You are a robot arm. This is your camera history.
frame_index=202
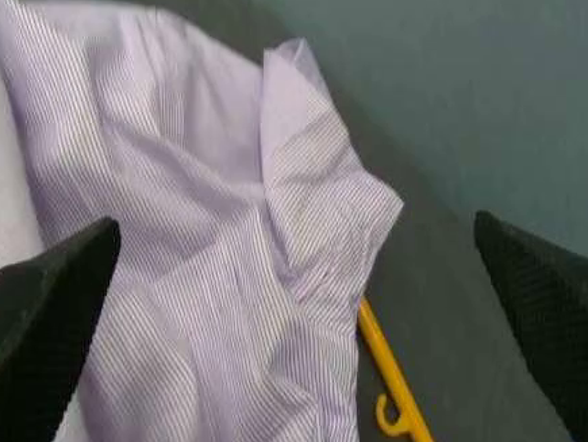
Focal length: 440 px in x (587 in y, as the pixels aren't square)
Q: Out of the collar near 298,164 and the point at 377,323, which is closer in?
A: The collar near 298,164.
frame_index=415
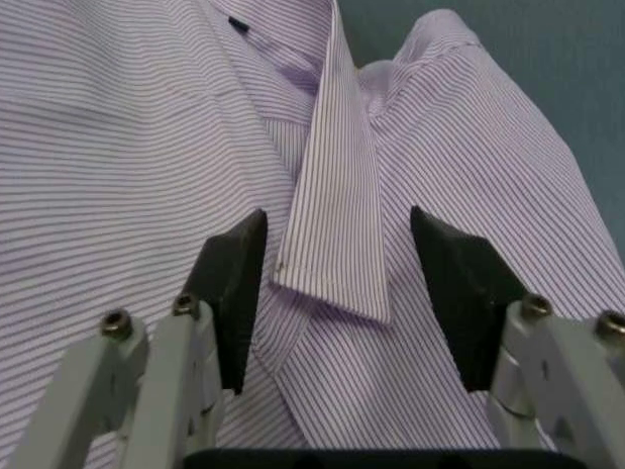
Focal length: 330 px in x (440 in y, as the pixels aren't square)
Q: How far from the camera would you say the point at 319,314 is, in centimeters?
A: About 15.6 centimeters.
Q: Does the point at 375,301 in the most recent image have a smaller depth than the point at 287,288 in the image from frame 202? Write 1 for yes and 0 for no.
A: 1
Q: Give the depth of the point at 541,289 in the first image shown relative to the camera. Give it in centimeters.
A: About 9.8 centimeters.
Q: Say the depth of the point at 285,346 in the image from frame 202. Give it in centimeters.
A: About 23.0 centimeters.
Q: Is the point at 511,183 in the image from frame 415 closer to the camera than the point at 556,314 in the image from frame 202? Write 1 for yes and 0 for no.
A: 0
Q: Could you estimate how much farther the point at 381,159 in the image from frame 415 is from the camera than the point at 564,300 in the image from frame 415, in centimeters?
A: About 4.8 centimeters.
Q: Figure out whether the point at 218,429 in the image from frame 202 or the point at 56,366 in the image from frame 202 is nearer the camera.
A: The point at 56,366 in the image from frame 202.
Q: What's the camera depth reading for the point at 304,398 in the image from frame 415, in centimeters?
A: About 14.6 centimeters.
